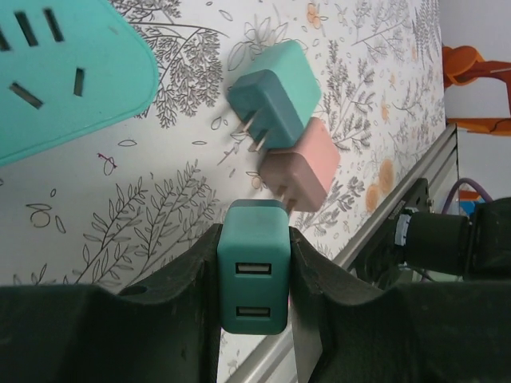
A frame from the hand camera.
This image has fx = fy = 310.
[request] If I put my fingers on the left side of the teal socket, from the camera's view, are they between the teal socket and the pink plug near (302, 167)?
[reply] no
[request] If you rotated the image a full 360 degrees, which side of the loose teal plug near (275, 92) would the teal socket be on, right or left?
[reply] left
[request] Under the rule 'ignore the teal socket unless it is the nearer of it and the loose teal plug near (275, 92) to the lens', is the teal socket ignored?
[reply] no
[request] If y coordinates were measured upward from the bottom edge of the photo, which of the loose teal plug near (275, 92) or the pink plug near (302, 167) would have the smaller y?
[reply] the pink plug
